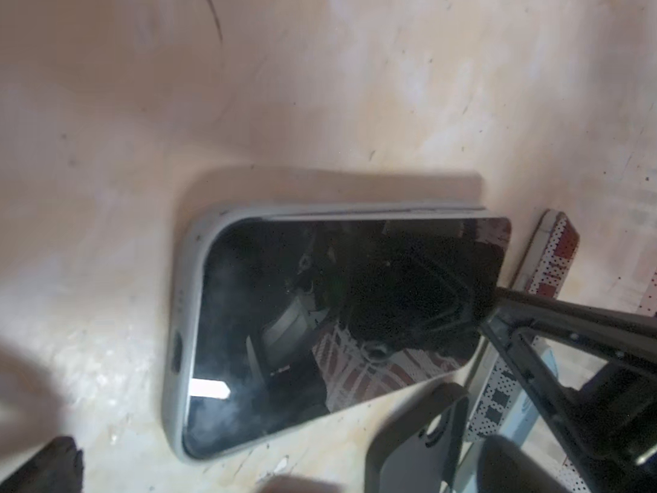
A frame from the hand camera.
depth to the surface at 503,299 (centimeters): 19.5
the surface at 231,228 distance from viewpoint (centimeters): 10.0
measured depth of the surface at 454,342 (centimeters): 20.5
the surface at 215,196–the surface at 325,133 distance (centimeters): 3.9
